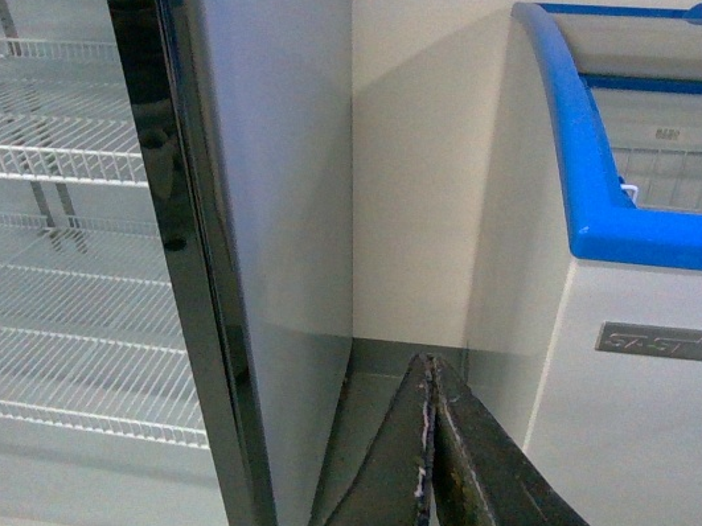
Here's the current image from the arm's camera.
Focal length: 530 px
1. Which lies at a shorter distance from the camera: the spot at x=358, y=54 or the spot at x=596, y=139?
The spot at x=596, y=139
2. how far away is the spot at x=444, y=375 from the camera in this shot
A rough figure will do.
4 inches
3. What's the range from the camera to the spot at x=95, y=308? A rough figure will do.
33 inches
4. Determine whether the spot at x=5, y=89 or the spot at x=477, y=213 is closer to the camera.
The spot at x=5, y=89
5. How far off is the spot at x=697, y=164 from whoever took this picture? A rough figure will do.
28 inches
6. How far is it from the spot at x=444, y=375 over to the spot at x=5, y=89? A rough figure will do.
34 inches
